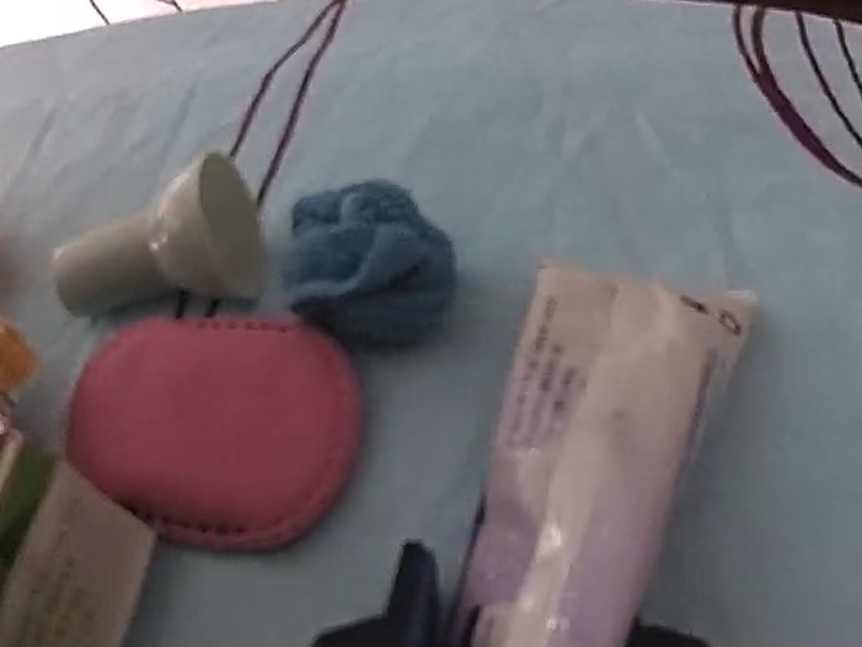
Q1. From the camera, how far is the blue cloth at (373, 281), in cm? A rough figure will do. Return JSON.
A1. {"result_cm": 14}

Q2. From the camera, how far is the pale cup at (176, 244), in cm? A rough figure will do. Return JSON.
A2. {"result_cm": 15}

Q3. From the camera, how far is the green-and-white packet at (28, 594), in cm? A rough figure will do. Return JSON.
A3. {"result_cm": 11}

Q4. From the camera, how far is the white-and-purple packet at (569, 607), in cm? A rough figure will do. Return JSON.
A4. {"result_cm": 10}

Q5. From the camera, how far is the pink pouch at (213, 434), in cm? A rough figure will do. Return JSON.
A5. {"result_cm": 13}

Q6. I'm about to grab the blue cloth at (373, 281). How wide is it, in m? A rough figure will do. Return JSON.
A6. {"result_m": 0.04}

